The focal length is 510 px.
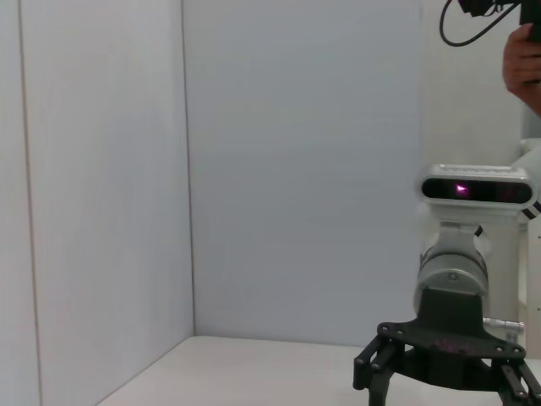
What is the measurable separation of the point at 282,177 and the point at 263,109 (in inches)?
4.55

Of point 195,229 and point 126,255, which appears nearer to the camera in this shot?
point 126,255

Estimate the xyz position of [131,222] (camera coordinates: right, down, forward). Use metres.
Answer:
(-0.184, 0.024, 0.712)

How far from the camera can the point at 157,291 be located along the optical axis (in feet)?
2.551

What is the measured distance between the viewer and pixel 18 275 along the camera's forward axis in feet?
1.672

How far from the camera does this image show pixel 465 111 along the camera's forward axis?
4.734 feet

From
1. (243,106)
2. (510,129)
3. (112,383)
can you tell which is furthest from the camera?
(510,129)

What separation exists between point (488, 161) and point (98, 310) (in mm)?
1181

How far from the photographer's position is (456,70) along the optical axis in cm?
143.6

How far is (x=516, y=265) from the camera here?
4.637 ft

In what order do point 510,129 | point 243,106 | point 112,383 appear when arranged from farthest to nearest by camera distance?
point 510,129, point 243,106, point 112,383

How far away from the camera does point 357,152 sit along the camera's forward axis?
79.2 cm

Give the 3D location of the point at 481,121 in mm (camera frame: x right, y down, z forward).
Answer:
(599, -233, 1438)

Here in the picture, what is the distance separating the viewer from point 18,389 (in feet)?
1.660

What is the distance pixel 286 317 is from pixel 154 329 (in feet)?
0.717

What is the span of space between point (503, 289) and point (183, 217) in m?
0.995

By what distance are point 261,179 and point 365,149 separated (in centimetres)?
17.6

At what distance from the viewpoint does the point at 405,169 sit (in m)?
0.771

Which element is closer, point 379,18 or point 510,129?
point 379,18

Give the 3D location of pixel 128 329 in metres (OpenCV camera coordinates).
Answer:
(-0.184, 0.167, 0.698)

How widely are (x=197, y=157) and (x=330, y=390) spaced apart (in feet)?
1.419

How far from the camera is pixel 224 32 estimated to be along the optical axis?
0.861m
